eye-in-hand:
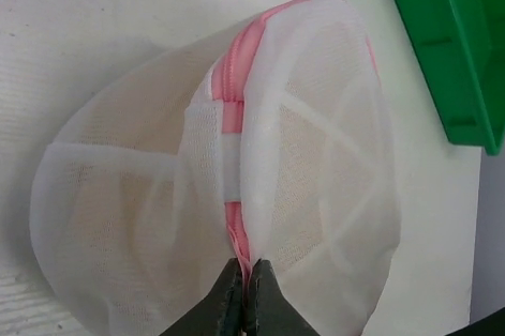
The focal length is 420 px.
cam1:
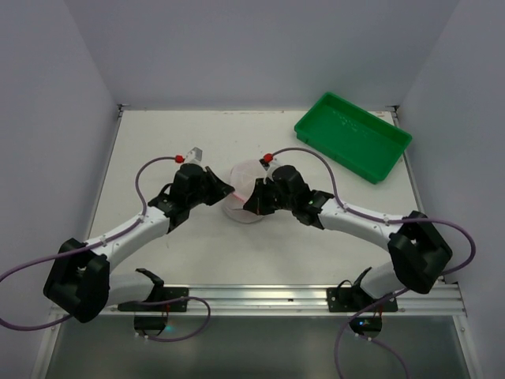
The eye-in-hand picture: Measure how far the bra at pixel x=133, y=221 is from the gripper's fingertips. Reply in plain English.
From the fingertips, the distance to the bra at pixel x=133, y=221 comes to 6.0 cm.

